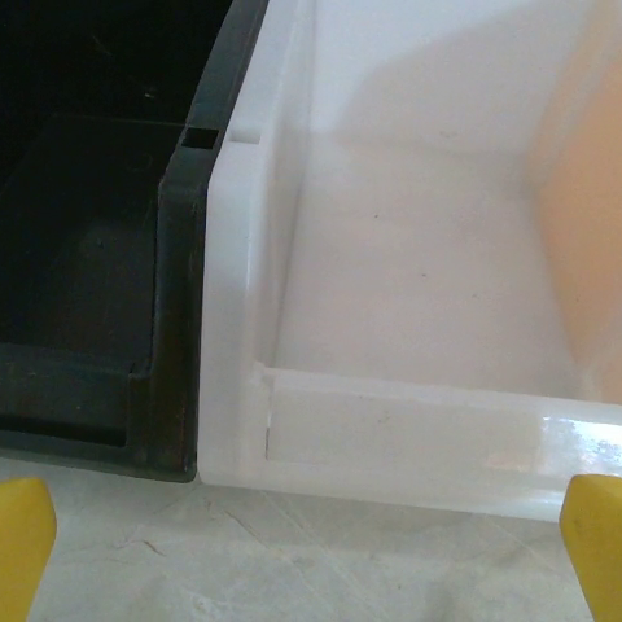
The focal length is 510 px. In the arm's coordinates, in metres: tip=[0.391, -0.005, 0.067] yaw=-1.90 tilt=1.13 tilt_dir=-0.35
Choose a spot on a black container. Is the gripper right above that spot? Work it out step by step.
Black container: pixel (60, 128)
Where the gripper would land: (297, 567)
Offset right in the image ≈ -0.111 m
Offset up in the image ≈ 0.185 m
Image right, in the arm's axes = (cos(yaw), sin(yaw)) = (cos(-1.90), sin(-1.90)) = (-0.323, -0.946)
Image up, in the arm's axes = (-sin(yaw), cos(yaw)) = (0.946, -0.323)
Move = offset right × image right + offset up × image up = -0.111 × (-0.323, -0.946) + 0.185 × (0.946, -0.323) = (0.211, 0.045) m
Target = tip + move = (0.391, -0.005) + (0.211, 0.045) = (0.602, 0.040) m
Distance to move = √(0.211² + 0.045²) = 0.216 m
Lined up (within 0.02 m)? 0.216 ≥ 0.02, so no
